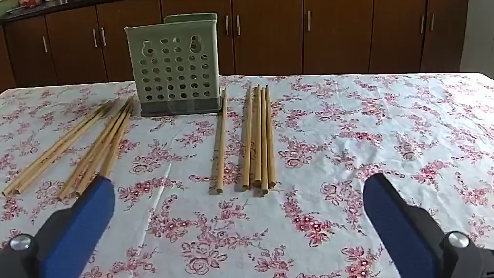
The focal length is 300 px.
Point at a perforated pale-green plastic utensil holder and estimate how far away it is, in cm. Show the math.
Position in the image: (175, 53)
Endpoints: (132, 67), (217, 62)
Apparent span = sqrt((217 - 132)**2 + (67 - 62)**2) = 85 px
Actual span ~ 12.6 cm
Distance from the camera = focal length * actual span / apparent span = 300 * 12.6 / 85 = 44.5 cm
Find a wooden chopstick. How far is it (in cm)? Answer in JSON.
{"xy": [221, 150], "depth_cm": 35.1}
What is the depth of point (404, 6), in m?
1.49
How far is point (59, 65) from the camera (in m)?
1.59
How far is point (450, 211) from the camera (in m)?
0.23
